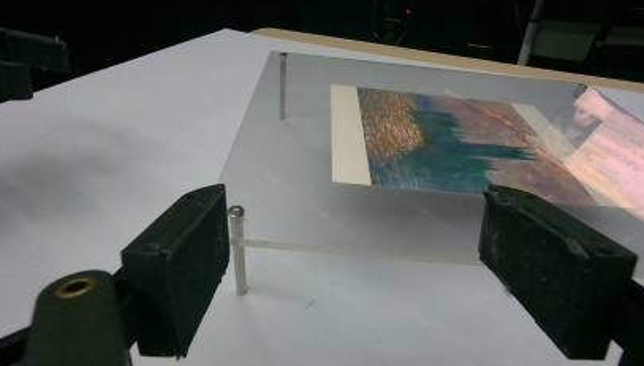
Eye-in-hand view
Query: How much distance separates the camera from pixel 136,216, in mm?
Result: 269 mm
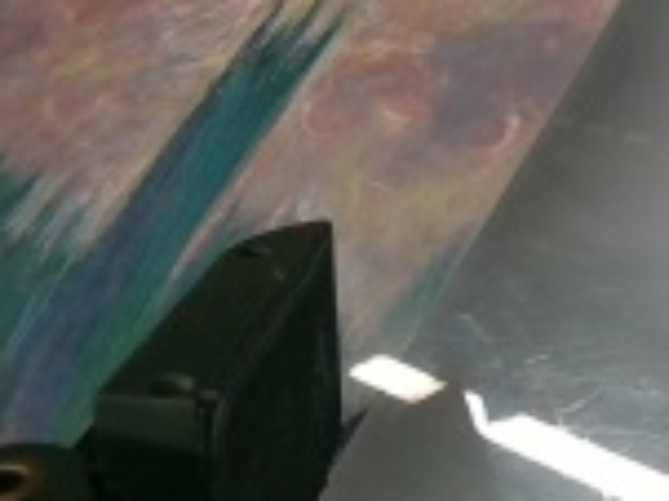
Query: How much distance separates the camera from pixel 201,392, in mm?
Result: 70 mm
